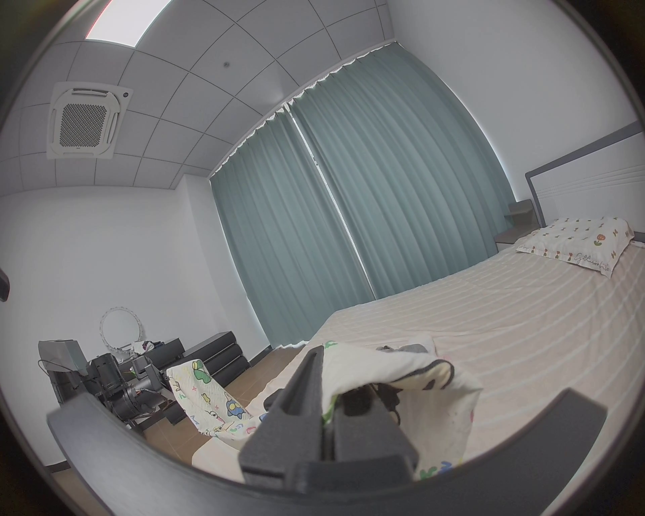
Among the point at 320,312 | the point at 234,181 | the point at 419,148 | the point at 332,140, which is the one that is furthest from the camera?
the point at 234,181

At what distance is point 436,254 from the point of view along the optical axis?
1.38m

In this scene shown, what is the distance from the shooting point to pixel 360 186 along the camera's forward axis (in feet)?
5.10

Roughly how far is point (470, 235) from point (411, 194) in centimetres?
65.5

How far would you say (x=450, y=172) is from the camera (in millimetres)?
1221

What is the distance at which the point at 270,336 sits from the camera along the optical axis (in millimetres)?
2292

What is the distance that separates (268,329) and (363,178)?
222.8 cm

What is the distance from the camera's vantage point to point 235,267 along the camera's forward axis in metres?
2.35

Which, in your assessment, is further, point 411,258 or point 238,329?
point 238,329

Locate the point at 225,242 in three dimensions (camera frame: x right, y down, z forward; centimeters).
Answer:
(-141.9, -23.6, 234.2)

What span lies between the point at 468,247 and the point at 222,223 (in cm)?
303.3

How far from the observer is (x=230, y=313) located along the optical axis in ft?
6.63

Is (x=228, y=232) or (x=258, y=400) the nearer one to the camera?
(x=258, y=400)

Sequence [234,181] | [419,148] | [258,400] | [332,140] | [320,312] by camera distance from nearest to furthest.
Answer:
[258,400] < [419,148] < [332,140] < [320,312] < [234,181]

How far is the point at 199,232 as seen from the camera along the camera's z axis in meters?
2.01

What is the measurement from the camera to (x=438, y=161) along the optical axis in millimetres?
1244

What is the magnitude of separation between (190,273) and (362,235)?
7.570 feet

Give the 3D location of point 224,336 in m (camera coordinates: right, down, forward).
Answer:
(-1.194, 0.961, 1.848)

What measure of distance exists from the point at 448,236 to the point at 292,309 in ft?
6.11

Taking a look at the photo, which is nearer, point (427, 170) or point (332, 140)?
point (427, 170)

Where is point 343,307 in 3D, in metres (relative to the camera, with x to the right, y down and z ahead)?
(0.219, 0.520, 1.790)

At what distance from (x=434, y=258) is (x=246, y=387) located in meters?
2.23

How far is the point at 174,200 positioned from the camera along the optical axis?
2150 mm
